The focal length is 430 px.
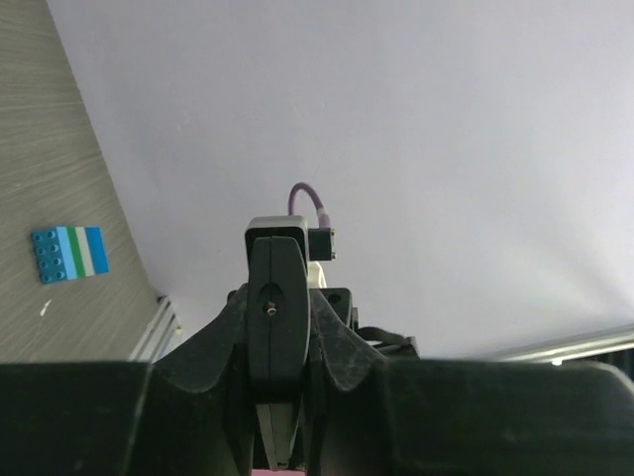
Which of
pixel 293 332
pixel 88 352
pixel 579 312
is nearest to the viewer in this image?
pixel 293 332

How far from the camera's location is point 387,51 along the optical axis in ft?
2.333

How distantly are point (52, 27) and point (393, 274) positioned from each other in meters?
0.713

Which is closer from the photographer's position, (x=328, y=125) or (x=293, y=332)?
(x=293, y=332)

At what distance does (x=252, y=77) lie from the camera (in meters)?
0.704

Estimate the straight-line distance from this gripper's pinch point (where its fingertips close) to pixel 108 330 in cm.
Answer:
54.1

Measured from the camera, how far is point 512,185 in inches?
31.74

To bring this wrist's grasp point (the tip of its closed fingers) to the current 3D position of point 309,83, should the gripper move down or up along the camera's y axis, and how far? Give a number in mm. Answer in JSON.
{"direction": "up", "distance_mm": 277}

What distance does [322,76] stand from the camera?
715mm

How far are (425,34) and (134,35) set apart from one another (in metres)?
0.470

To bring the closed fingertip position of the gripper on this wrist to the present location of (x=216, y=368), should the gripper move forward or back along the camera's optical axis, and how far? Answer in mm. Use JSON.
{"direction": "back", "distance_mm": 76}

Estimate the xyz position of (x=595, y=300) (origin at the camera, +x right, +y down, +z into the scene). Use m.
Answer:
(0.564, 0.128, 0.906)

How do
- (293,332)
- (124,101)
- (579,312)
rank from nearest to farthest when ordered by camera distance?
(293,332) < (124,101) < (579,312)

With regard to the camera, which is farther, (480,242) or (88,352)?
(480,242)

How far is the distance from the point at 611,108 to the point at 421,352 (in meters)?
0.562

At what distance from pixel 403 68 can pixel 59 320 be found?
63.6 cm

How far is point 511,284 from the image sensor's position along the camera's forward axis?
0.873m

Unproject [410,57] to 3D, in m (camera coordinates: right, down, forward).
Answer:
(0.153, -0.299, 0.718)

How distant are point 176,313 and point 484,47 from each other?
0.733 m

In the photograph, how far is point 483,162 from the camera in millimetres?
787

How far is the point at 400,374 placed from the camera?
0.113 feet

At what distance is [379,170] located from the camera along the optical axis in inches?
30.59

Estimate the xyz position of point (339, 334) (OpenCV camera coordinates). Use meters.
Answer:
(0.005, 0.021, 0.096)

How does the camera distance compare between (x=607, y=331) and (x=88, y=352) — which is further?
(x=607, y=331)

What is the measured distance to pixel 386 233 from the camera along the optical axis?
32.16 inches

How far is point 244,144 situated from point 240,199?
0.100 meters

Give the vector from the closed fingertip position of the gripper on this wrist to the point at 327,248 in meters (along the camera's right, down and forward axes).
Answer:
(0.021, -0.011, 0.153)
